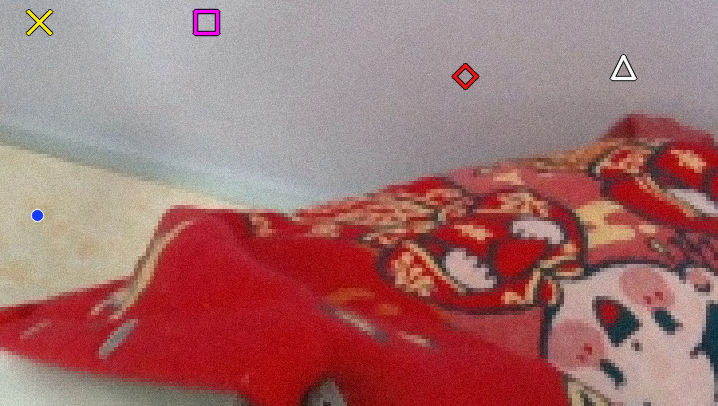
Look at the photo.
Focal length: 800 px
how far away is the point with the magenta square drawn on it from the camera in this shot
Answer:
roughly 62.6 centimeters
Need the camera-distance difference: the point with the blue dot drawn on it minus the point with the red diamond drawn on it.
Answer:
roughly 12.3 centimeters
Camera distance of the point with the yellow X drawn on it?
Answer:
roughly 67.5 centimeters
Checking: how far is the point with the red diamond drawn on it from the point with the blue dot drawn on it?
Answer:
roughly 40.9 centimeters
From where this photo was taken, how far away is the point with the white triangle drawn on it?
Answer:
roughly 56.0 centimeters
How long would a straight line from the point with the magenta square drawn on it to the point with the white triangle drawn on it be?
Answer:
roughly 30.9 centimeters
